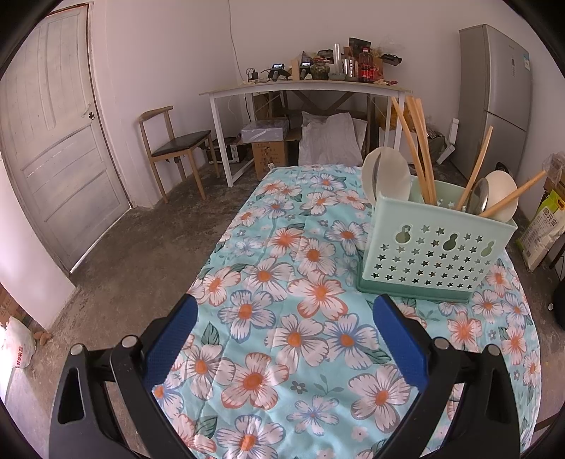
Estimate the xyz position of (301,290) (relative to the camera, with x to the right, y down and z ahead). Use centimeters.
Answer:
(2.3, 6.4, 26.0)

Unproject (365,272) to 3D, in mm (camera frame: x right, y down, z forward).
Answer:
(102, 42, 252)

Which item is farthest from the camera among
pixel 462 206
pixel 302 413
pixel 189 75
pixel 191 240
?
pixel 189 75

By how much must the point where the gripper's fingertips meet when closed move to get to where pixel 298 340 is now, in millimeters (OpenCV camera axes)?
(18, 77, 88)

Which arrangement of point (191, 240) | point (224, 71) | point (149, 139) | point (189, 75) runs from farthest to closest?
point (224, 71) → point (189, 75) → point (149, 139) → point (191, 240)

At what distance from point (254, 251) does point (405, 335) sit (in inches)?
10.51

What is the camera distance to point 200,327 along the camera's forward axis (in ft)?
0.778

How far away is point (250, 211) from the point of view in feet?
1.394

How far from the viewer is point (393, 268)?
23.7 cm

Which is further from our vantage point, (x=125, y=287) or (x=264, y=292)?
(x=125, y=287)

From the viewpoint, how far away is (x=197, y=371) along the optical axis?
195mm

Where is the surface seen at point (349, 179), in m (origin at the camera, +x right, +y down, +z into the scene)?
(0.146, -0.126, 0.447)

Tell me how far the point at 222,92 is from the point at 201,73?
0.942 metres

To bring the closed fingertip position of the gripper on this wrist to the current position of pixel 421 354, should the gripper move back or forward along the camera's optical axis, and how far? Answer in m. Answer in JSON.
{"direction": "back", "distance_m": 0.071}

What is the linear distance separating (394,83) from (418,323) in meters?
1.821

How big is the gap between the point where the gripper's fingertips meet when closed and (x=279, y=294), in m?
0.137

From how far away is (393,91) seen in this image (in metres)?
0.792

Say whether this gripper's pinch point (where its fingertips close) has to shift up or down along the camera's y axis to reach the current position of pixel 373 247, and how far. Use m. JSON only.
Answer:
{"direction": "up", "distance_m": 0.024}

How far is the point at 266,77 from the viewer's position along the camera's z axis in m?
1.363

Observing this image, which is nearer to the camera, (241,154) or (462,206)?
(462,206)

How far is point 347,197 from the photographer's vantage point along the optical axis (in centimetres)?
40.1

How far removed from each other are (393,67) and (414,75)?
0.231m

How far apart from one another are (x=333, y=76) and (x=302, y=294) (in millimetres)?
1373

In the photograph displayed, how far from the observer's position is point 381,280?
25.2cm

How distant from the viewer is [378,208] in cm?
19.5

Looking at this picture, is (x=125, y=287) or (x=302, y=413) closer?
(x=302, y=413)

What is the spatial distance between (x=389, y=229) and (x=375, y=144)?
71.31 inches
